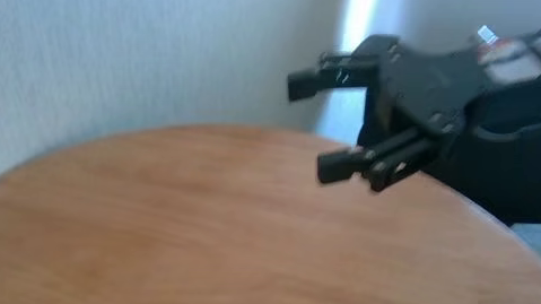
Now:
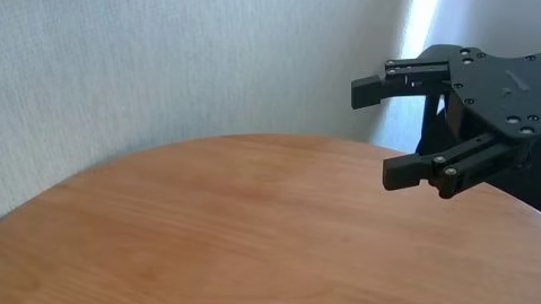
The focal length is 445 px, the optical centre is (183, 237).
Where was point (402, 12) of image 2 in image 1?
[343, 2]
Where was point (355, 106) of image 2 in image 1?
[292, 98]
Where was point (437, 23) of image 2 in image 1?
[376, 14]
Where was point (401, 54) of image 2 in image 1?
[341, 43]
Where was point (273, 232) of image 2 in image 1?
[218, 224]
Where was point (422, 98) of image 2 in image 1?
[362, 89]
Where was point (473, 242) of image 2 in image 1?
[407, 230]
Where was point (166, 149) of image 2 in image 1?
[109, 140]
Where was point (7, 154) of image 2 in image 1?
out of view
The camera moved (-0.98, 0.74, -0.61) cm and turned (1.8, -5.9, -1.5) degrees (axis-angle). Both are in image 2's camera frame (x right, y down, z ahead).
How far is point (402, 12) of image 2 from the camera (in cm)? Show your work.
Match in image 1: (343, 2)
Lens distortion: small
Corrected for the turn = (343, 2) rotated by (-1.8, 5.9, 1.5) degrees = (400, 15)
Parallax in y = 15 - 12 = 3 px, too small to triangulate
Estimated depth ≈ 110.1 cm
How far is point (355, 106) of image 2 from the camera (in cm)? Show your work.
Match in image 1: (292, 98)
Lens distortion: small
Corrected for the turn = (292, 98) rotated by (-1.8, 5.9, 1.5) degrees = (344, 113)
Parallax in x = 344 - 355 = -11 px
Pixels from centre = 344 - 183 = 161 px
Depth = (focal length * move right - pixels from centre * move ahead) / parallax = (445 * (-0.98) - 161 * (-0.61)) / (-11) = (-436.1 - (-98.21)) / (-11) = -337.89 / (-11) = 30.7 cm
